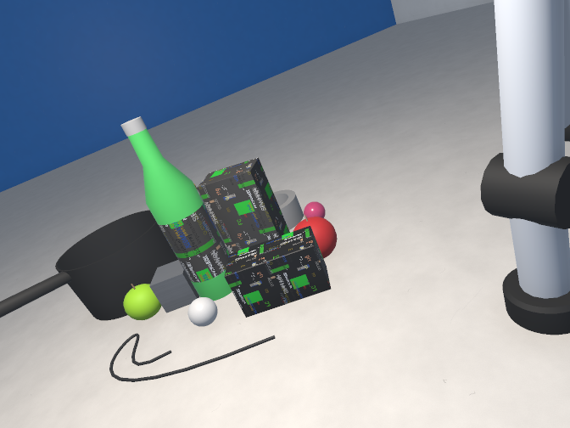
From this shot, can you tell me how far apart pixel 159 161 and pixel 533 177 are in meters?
0.476

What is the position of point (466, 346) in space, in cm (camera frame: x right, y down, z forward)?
(18.7, 13.6, 40.7)

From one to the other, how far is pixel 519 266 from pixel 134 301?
0.556m

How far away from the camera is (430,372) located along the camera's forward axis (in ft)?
1.306

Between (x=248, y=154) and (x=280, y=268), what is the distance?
925 mm

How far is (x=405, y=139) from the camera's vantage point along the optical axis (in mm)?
998

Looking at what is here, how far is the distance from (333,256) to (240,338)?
197mm

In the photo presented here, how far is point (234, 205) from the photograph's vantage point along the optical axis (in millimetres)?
673

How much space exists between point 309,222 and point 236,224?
5.17 inches

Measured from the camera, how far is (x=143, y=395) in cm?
53.3

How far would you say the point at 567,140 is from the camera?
1.838ft

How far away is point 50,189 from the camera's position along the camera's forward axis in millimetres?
2379

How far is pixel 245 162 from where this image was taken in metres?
0.693

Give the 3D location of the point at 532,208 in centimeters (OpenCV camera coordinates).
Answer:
(20.7, -0.5, 32.9)

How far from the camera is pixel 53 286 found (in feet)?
2.255

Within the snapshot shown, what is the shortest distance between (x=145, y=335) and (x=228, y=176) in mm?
285

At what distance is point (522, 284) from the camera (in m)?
0.393

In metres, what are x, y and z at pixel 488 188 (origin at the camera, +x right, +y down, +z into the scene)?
(0.184, -0.024, 0.359)
